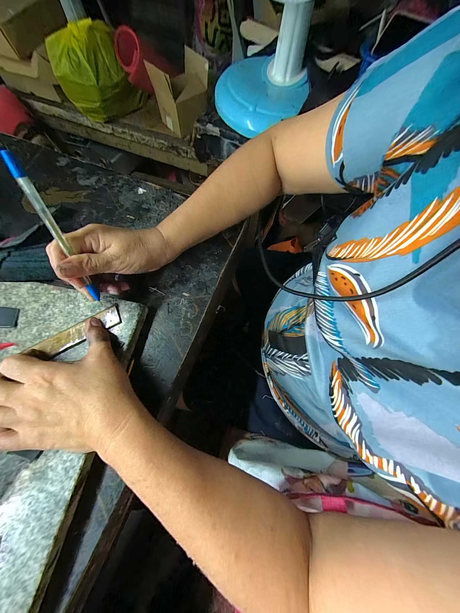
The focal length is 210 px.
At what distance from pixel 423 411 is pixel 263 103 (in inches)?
25.64

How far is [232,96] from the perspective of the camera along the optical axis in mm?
499

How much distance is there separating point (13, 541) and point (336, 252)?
407mm

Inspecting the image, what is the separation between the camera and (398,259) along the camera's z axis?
175mm

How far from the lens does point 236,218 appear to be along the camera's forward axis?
298 millimetres

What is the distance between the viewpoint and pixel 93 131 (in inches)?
34.50

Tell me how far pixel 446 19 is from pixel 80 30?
1.033 metres

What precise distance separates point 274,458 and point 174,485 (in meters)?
0.230

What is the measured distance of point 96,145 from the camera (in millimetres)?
976

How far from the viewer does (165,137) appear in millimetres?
794

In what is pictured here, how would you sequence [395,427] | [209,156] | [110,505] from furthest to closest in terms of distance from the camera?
[209,156] → [110,505] → [395,427]

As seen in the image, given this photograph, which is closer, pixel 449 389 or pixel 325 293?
pixel 449 389

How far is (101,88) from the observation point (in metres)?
0.693

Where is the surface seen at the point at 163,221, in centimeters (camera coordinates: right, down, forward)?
(-8.3, -10.7, 26.2)

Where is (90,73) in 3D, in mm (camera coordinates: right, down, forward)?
(-445, -741, 662)

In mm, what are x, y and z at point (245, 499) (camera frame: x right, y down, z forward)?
(13, 172, 185)

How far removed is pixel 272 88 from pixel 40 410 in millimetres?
760

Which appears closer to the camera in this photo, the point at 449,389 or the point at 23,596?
the point at 449,389

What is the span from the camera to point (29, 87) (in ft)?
2.653

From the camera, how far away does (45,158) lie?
0.364m

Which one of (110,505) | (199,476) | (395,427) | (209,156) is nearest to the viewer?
(395,427)

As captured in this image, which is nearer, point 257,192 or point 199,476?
point 199,476

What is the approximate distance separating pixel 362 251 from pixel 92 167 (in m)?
0.438
